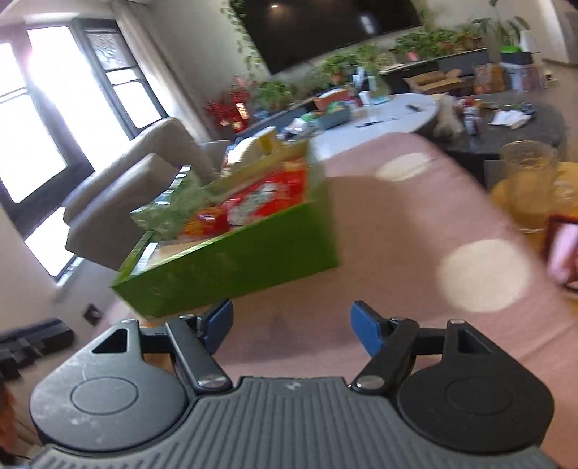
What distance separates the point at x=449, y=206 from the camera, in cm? I'd estimate 21.9 centimetres.
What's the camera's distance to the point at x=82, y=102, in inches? Looks like 49.1 inches.
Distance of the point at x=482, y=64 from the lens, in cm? About 163.2 centimetres.
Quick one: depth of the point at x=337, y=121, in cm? About 98.8 centimetres.
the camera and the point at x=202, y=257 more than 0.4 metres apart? No.
